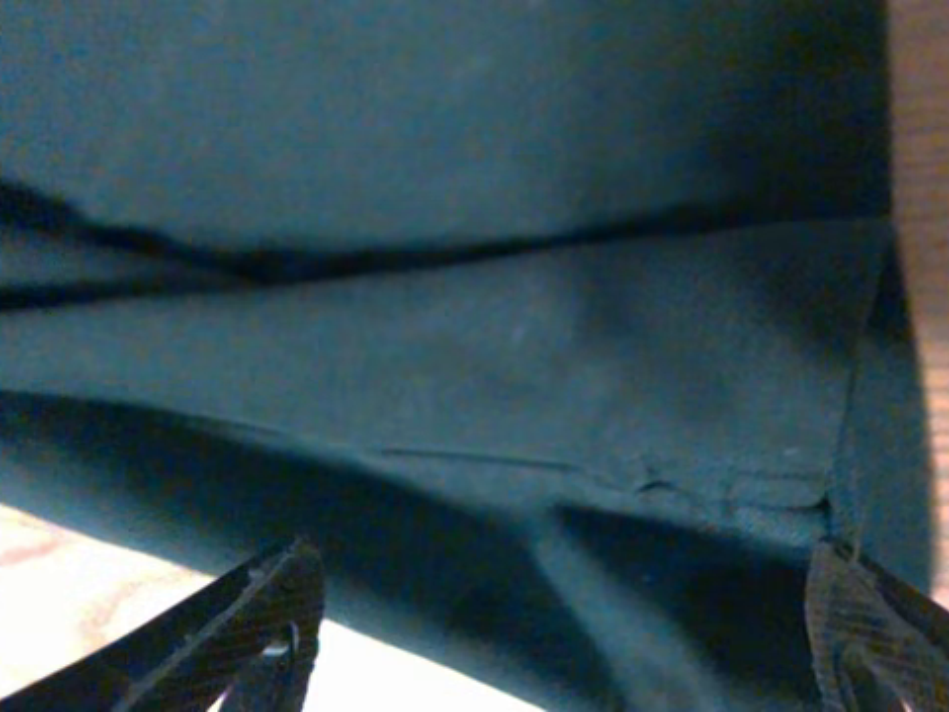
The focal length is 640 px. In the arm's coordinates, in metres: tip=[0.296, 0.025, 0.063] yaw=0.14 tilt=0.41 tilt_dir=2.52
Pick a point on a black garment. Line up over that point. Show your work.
Black garment: pixel (398, 297)
Where the gripper would land: (649, 452)
Offset right in the image ≈ -0.070 m
Offset up in the image ≈ 0.037 m
Image right, in the arm's axes = (cos(yaw), sin(yaw)) = (cos(0.14), sin(0.14)) = (0.990, 0.140)
Image up, in the arm's axes = (-sin(yaw), cos(yaw)) = (-0.140, 0.990)
Move = offset right × image right + offset up × image up = -0.070 × (0.990, 0.140) + 0.037 × (-0.140, 0.990) = (-0.074, 0.027) m
Target = tip + move = (0.296, 0.025) + (-0.074, 0.027) = (0.222, 0.052) m
Length of the move = √((-0.074)² + 0.027²) = 0.079 m
Lined up already (within 0.02 m)? 0.079 ≥ 0.02, so no
